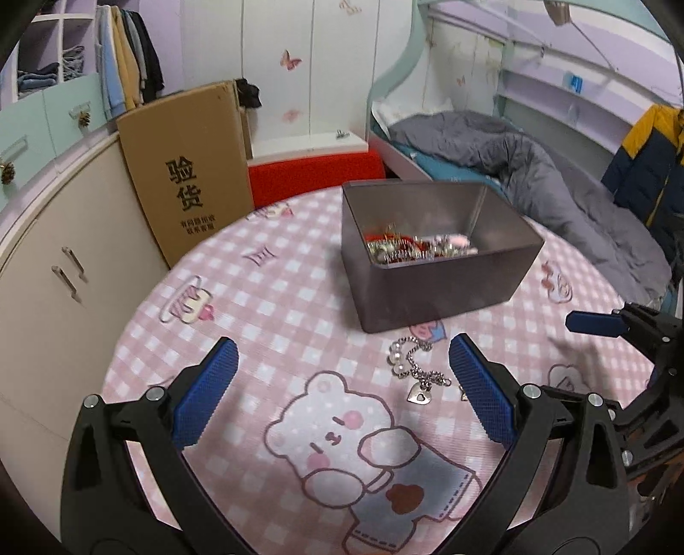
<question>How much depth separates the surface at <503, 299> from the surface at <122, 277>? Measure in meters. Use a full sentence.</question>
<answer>How much farther the surface at <122, 277> is than the surface at <503, 299> from the camera: 0.45 metres.</answer>
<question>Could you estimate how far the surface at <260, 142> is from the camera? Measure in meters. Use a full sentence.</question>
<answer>The camera is separated from the surface at <260, 142> by 1.40 metres.</answer>
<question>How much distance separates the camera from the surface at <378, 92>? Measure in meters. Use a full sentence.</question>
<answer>Seen from the camera, the surface at <378, 92> lies at a depth of 1.41 metres.</answer>
